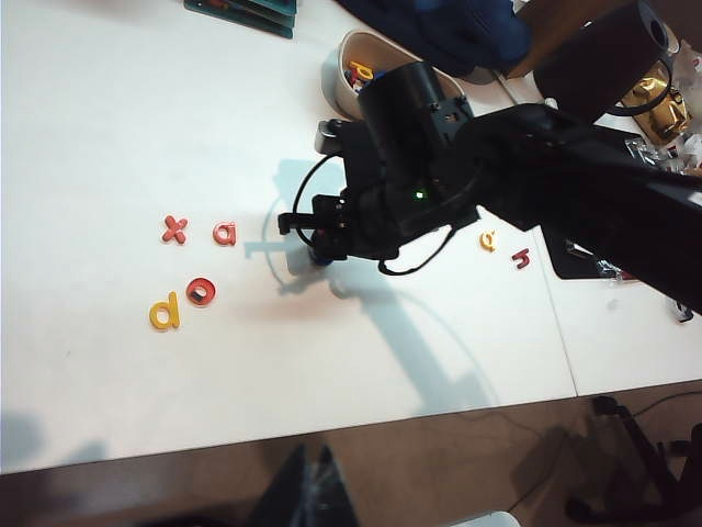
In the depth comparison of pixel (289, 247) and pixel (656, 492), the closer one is pixel (289, 247).
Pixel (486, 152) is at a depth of 295mm.
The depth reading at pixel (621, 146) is 917mm.
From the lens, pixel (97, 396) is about 394mm away.
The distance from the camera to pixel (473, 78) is 777mm.
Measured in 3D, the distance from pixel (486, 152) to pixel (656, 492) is 1889mm.
